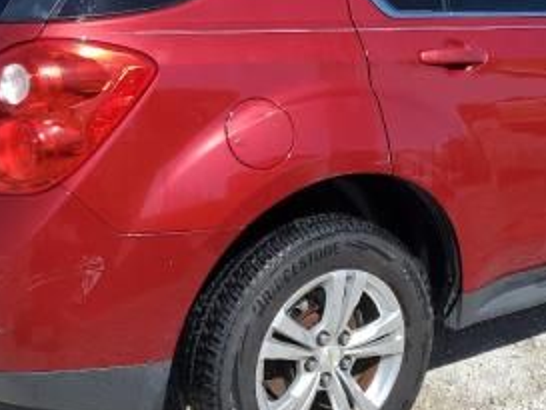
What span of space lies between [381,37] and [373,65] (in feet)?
0.32

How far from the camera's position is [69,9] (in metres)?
2.57

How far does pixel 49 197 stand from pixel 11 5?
0.51 meters

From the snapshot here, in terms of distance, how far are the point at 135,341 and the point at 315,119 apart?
28.2 inches

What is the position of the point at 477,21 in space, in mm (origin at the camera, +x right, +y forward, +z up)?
(616, 3143, 558)

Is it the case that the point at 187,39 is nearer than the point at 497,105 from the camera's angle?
Yes

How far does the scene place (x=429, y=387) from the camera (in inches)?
144

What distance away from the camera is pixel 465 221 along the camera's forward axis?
3.13 meters

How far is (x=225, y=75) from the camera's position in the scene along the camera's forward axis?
264 cm

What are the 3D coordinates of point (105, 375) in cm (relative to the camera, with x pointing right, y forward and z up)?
(-41, 269, -42)

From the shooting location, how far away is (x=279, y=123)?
106 inches

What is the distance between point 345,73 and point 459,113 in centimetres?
42

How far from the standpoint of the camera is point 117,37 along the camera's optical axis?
8.38ft

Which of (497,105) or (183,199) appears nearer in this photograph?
(183,199)

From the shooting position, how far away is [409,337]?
10.2 feet

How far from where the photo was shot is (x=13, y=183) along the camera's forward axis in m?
2.56

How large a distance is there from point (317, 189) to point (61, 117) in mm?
768

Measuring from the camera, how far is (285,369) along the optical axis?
118 inches

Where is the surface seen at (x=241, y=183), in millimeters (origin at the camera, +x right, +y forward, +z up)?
(-77, 2648, 55)

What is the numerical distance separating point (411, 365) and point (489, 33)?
1.02 metres
